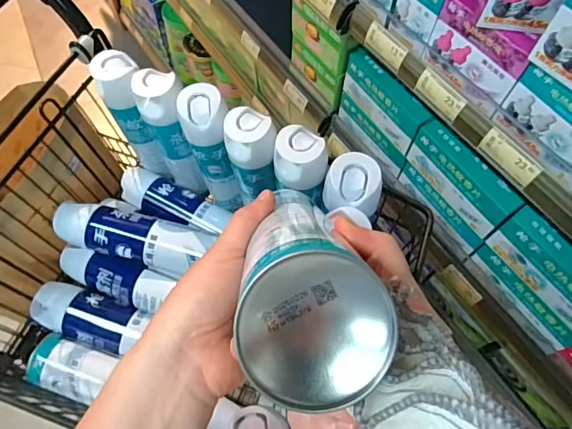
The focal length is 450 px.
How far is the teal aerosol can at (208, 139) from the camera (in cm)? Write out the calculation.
Endpoints: (192, 83), (234, 211)
True size: about 19.1 cm
Apparent size = sqrt((234 - 192)^2 + (211 - 83)^2) = 135 px
Distance = focal length * true size / apparent size = 450 * 19.1 / 135 = 63.7 cm
